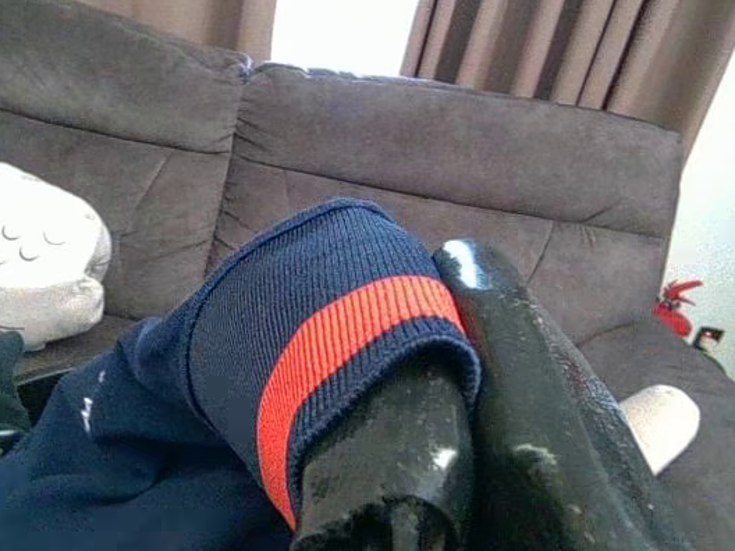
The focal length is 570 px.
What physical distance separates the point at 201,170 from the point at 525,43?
65.9 centimetres

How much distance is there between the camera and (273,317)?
0.077 meters

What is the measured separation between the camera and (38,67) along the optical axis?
87.6cm

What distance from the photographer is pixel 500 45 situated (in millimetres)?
1104

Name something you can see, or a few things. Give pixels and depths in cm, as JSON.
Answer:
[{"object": "navy red-striped garment cuff", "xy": [312, 334], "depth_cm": 6.8}]

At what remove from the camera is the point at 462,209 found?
3.298 feet

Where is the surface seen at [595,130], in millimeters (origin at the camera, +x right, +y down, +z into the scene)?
(408, -261, 1026)

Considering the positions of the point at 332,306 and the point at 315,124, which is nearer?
the point at 332,306

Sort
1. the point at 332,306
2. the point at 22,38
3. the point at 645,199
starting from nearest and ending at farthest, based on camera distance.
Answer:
the point at 332,306 < the point at 22,38 < the point at 645,199

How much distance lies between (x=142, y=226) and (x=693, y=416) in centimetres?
87.1

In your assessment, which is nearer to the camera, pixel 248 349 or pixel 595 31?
pixel 248 349

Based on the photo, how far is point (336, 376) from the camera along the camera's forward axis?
0.201ft

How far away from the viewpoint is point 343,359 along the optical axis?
0.062m

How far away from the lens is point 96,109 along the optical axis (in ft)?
2.928

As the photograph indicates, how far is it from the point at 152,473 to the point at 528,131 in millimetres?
985

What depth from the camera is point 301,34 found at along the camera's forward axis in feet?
3.750

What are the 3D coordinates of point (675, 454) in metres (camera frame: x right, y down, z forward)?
(0.413, 0.240, 0.786)
